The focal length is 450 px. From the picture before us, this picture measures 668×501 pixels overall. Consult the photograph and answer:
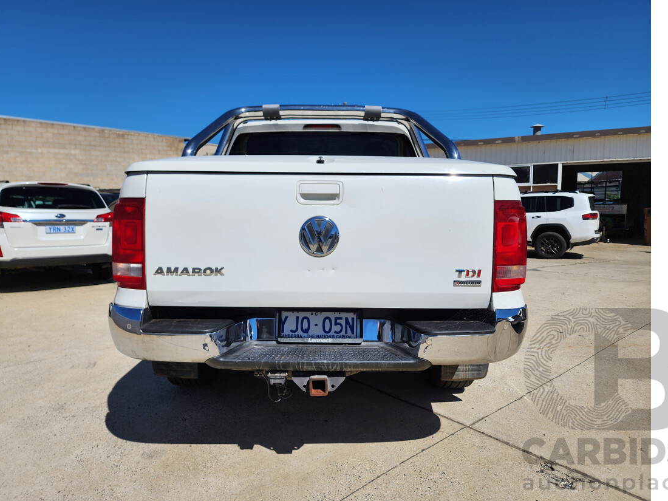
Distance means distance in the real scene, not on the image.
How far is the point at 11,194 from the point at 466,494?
7.29 metres

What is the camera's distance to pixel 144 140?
827 inches

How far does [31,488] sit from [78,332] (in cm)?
295

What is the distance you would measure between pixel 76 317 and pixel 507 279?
5167 mm

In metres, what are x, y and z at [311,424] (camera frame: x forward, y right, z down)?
(2.91, -0.14, 1.11)

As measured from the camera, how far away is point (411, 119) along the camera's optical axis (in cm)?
363

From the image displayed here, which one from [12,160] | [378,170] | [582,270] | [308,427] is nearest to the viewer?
[378,170]

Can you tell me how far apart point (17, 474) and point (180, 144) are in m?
21.9

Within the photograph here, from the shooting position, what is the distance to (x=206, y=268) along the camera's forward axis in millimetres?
2270

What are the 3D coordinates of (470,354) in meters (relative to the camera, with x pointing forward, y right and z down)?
(2.24, 0.66, 0.51)

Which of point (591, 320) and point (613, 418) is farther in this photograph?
point (591, 320)

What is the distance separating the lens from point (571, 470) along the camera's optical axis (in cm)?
248

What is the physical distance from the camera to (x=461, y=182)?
229 cm

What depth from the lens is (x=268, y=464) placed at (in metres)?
2.47

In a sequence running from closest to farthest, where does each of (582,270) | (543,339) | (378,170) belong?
(378,170) < (543,339) < (582,270)

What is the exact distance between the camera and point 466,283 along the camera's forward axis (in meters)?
2.32

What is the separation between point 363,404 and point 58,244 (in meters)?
5.77

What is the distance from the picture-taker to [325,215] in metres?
2.26

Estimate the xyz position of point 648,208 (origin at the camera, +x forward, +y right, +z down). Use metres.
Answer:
(18.10, 12.19, -1.63)

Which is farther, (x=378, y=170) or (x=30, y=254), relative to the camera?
(x=30, y=254)

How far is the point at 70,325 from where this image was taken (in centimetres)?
513

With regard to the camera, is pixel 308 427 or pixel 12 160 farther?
pixel 12 160

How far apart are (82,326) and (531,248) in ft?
47.1
